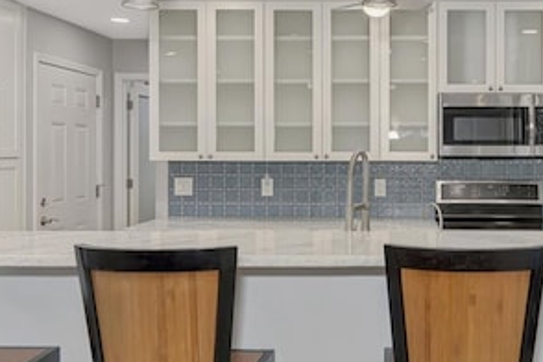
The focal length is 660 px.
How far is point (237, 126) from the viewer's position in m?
4.37

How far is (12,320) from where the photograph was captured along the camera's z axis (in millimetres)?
2391

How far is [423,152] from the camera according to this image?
163 inches

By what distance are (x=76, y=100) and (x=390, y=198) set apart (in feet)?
8.75

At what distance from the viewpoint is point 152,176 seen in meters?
6.47

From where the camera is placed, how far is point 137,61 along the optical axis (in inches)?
241

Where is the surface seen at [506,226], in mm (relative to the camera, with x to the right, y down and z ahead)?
(1487, 291, 4021)

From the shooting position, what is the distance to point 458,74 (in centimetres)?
406

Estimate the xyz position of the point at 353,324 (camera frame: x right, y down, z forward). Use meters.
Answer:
(0.27, 0.47, 2.18)

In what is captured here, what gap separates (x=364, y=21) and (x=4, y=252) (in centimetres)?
276

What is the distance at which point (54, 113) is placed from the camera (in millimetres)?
5196

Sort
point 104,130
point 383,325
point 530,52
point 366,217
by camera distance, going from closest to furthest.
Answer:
point 383,325 < point 366,217 < point 530,52 < point 104,130

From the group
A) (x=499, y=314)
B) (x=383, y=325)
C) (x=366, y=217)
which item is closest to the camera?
(x=499, y=314)

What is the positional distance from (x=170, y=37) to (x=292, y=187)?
1.26 metres

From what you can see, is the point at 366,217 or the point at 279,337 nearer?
the point at 279,337

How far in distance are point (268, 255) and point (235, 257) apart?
0.86ft

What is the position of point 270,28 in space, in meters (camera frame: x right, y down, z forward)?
(0.00, -0.98, 4.26)

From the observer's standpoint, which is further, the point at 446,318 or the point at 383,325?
the point at 383,325

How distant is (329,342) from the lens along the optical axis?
2194 millimetres

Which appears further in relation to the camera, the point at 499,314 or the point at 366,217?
the point at 366,217

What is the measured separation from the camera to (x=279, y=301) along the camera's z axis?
222 cm

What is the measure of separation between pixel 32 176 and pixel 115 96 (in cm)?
146

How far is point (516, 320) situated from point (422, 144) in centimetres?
268
